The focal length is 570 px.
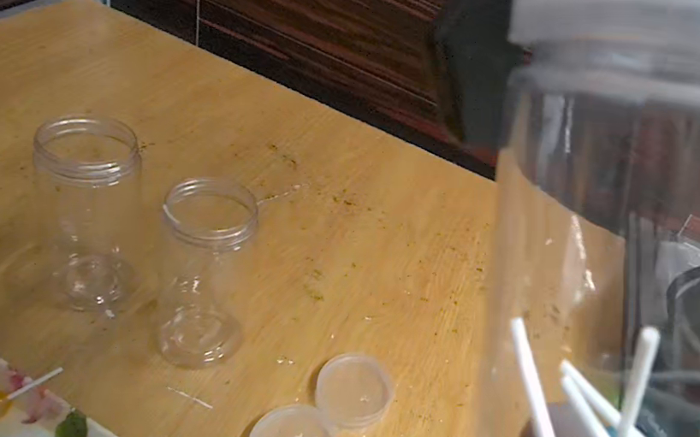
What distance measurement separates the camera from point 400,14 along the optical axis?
68.6cm

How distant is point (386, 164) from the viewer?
0.67 meters

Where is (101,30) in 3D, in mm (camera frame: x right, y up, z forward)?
(-252, 191, 733)

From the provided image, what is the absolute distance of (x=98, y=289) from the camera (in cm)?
47.9

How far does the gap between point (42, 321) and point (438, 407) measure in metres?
0.27

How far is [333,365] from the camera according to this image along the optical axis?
45.9cm

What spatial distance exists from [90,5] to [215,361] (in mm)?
488

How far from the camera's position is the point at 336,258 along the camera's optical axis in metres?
0.55

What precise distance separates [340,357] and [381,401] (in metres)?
0.05

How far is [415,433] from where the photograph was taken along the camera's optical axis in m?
0.43

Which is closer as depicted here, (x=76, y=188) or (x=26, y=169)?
(x=76, y=188)

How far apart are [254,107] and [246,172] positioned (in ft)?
0.36

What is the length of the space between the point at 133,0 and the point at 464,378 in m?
0.62

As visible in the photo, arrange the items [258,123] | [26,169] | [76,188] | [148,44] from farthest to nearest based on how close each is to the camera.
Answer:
[148,44] > [258,123] > [26,169] > [76,188]

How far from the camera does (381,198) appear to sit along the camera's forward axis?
2.054ft

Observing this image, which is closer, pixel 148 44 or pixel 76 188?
pixel 76 188

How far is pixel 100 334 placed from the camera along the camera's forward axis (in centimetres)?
45.3

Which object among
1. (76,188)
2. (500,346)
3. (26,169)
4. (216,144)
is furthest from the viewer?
(216,144)

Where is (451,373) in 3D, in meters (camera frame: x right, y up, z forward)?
(0.085, -0.120, 0.472)

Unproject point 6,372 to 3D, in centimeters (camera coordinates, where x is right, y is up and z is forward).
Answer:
(-19.2, -8.6, 41.9)

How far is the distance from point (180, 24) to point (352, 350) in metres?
0.51

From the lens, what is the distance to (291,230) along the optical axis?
1.851 ft
